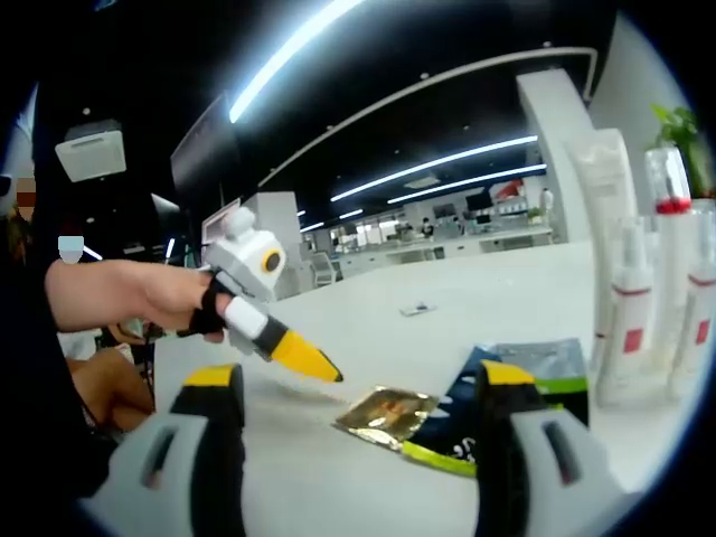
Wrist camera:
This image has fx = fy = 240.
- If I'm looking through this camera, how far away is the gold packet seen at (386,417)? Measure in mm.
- 151 mm.
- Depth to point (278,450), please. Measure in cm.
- 12.7 cm.
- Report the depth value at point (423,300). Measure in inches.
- 18.8 in.
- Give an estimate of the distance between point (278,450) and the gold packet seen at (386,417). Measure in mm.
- 88 mm.
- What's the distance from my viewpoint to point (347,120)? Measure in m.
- 2.803 m.
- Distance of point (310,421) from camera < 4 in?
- Nope.
